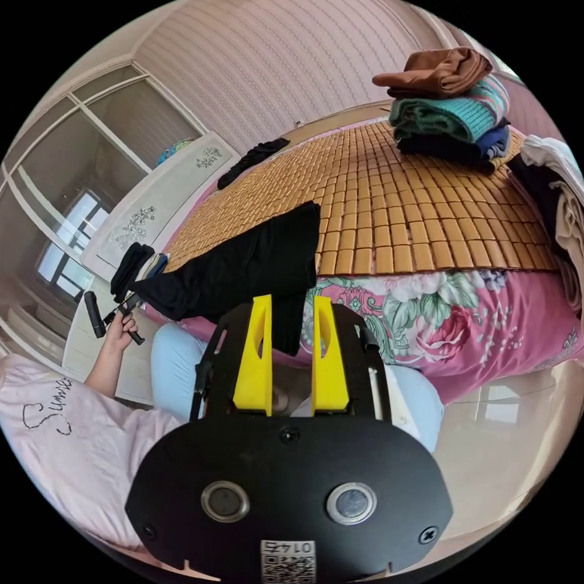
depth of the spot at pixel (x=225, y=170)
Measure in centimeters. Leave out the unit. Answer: 145.8
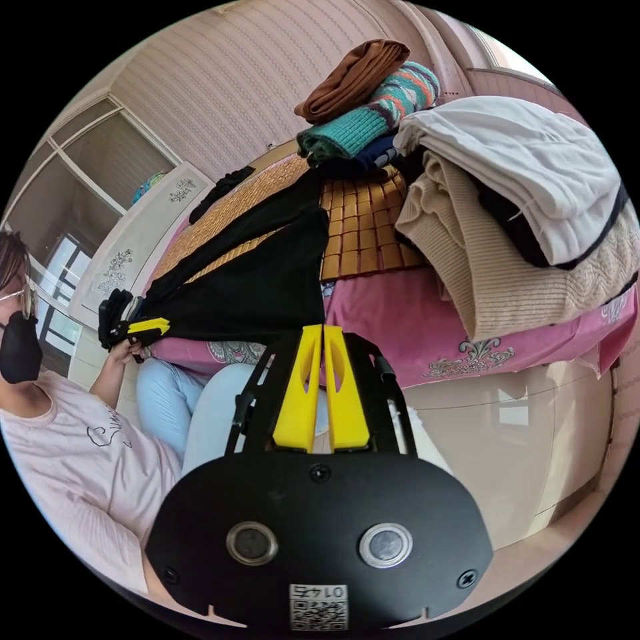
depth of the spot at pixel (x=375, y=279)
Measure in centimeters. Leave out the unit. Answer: 19.1
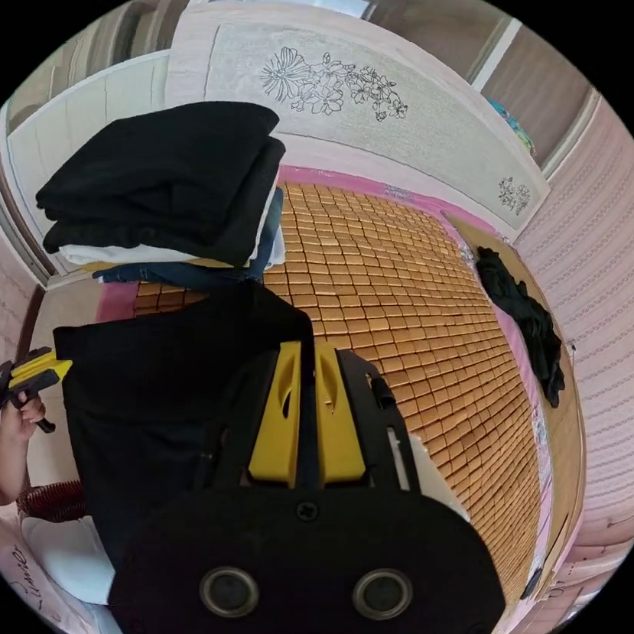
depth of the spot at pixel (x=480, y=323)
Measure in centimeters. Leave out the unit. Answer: 45.2
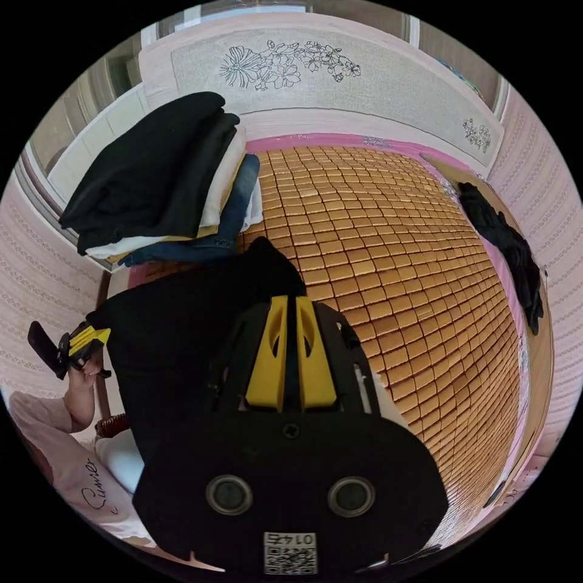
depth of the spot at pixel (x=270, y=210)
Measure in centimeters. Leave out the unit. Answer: 29.1
